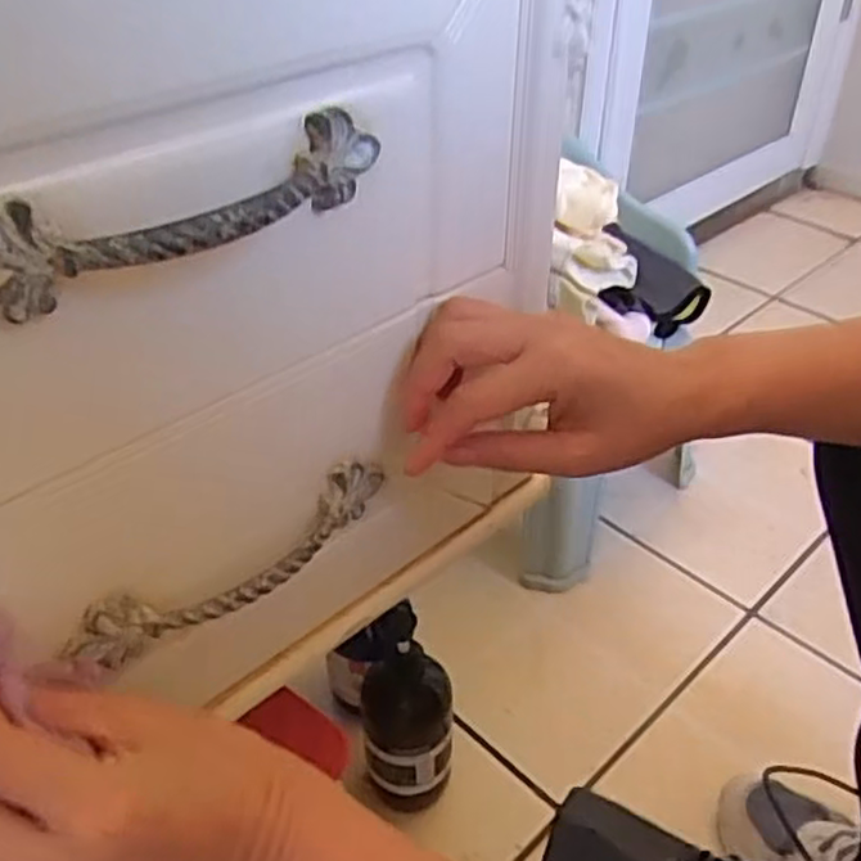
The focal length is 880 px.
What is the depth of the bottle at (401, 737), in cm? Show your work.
Edge pixels: (408, 639), (407, 813)
True span ≈ 13.7 cm
Apparent span = √((408 - 407)² + (813 - 639)²) = 174 px
Depth = focal length · true span / apparent span = 880 · 13.7 / 174 = 69.3 cm
